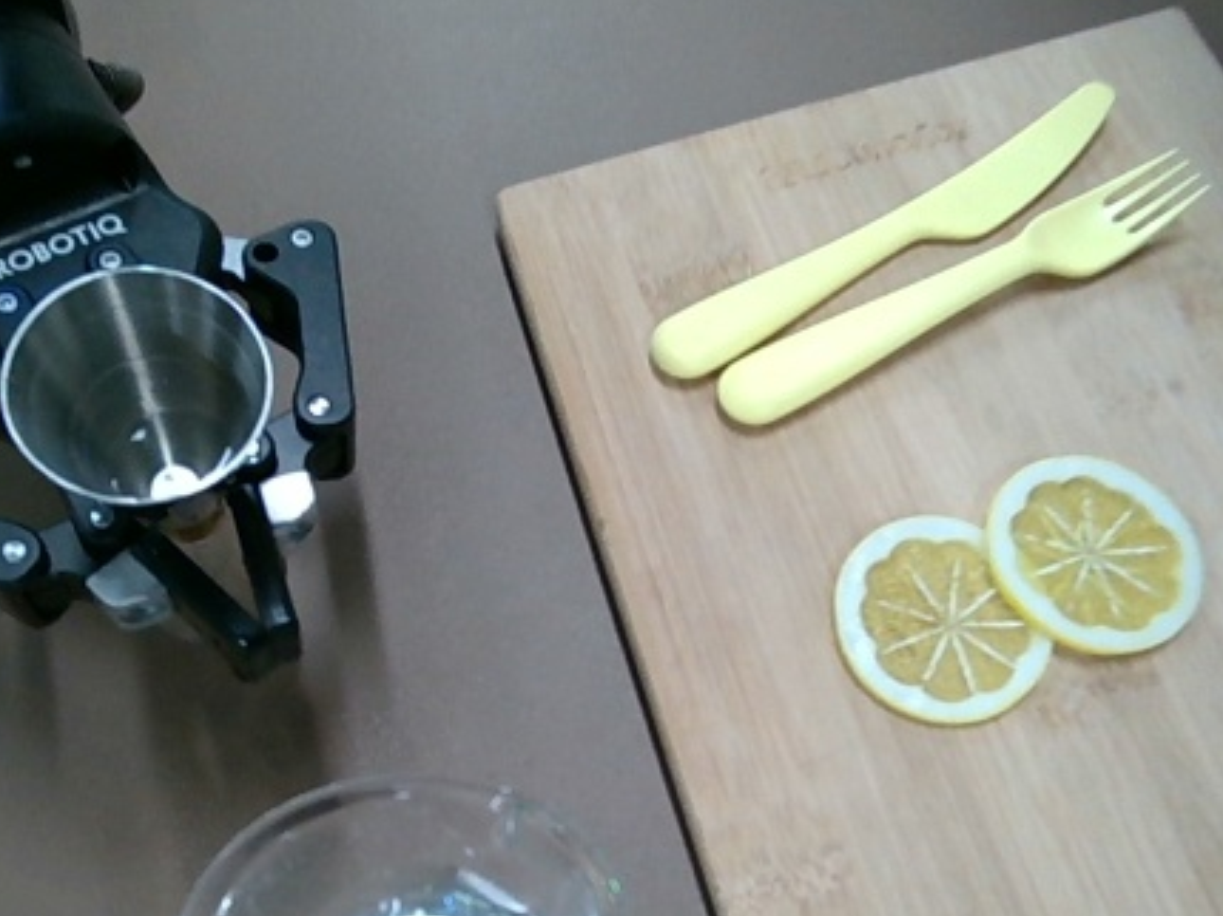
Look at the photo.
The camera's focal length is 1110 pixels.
**With the gripper opened to 9 cm, will the metal cup at (137, 376) fit between the fingers?**
yes

